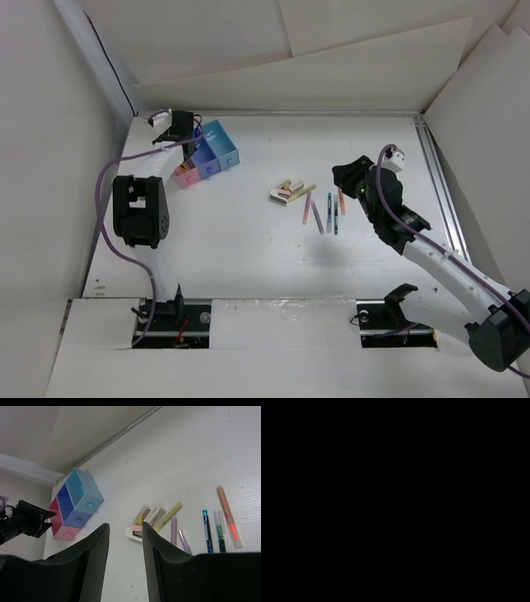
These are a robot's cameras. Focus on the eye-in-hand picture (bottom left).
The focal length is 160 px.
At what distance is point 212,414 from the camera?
0.371 metres

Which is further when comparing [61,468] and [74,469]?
[61,468]

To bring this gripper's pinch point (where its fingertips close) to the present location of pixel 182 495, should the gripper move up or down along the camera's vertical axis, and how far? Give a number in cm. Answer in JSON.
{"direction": "up", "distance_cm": 4.2}

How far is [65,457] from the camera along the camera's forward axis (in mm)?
768

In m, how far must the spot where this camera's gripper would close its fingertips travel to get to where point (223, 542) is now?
0.222

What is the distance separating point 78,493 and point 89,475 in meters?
0.087

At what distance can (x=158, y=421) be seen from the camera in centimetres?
48.2

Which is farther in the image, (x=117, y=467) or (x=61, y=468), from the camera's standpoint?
(x=61, y=468)

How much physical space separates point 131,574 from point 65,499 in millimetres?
427

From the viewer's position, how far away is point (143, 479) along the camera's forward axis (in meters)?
0.459

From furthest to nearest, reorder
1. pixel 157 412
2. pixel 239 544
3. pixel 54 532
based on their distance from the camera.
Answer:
pixel 54 532
pixel 157 412
pixel 239 544

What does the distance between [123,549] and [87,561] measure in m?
0.375

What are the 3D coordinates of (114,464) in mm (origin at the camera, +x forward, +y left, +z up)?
(566, 58, 141)

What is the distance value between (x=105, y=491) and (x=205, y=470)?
1.092 feet

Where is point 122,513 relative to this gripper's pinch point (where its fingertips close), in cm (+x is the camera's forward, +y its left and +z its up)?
(32.9, 1.9, -0.4)

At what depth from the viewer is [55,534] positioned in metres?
0.587

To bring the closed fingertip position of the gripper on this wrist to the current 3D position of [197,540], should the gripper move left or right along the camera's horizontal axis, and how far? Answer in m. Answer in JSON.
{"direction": "right", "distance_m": 0.137}

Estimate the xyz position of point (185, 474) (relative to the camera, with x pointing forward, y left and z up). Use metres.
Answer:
(0.376, -0.127, 0.072)

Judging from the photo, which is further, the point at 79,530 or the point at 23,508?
the point at 79,530

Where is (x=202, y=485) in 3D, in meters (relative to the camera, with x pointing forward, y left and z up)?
(0.343, -0.152, 0.042)

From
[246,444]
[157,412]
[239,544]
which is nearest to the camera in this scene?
[239,544]

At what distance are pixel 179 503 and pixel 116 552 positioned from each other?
0.732ft

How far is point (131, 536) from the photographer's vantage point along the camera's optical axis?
0.399m

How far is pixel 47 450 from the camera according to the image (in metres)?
0.713

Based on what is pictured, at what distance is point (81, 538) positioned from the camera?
0.582 meters

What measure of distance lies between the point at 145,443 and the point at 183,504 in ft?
0.798

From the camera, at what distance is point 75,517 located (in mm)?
547
